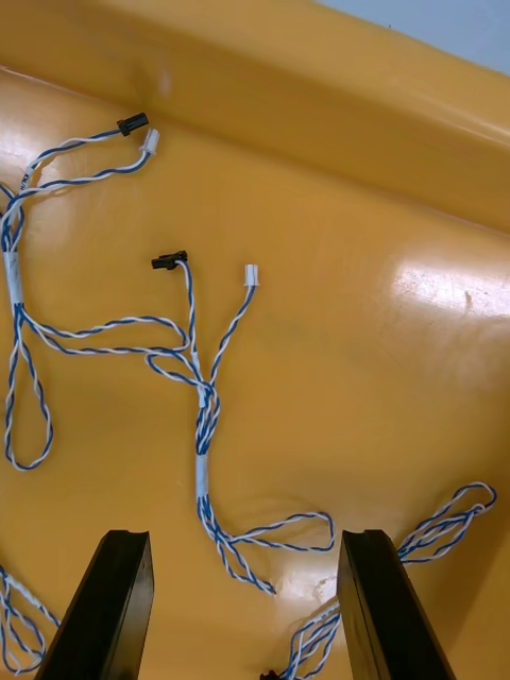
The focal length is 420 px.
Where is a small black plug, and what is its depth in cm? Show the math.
Location: (128, 125)
Endpoints: (120, 129), (147, 119)
Apparent span = √((147 - 120)² + (129 - 119)²) = 29 px
Real span ≈ 1.0 cm
Depth = focal length × real span / apparent span = 420 × 1.0 / 29 = 14.5 cm
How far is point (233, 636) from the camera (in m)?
0.21
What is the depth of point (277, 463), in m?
0.19
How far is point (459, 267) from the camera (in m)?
0.17
